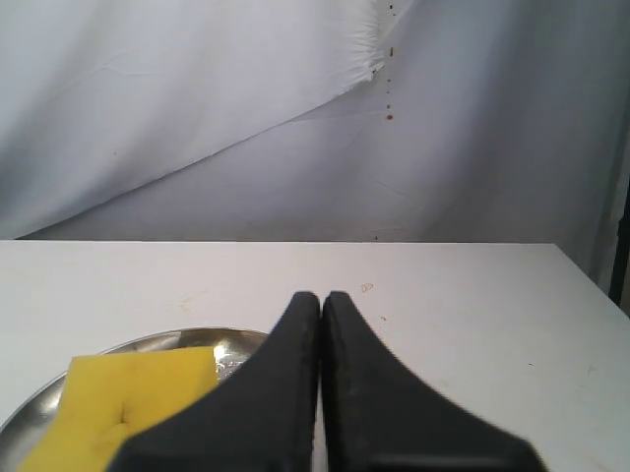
Operator: Give me the depth of the sponge seen at (128, 409). Answer in mm.
Robot: 325 mm.
Operator: How far apart, point to point, are the point at (554, 315) and the sponge seen at (128, 409) (mm)?
Robot: 438 mm.
Operator: How far into the scene is the point at (328, 201), counting from the camera (mm)?
Robot: 966 mm.
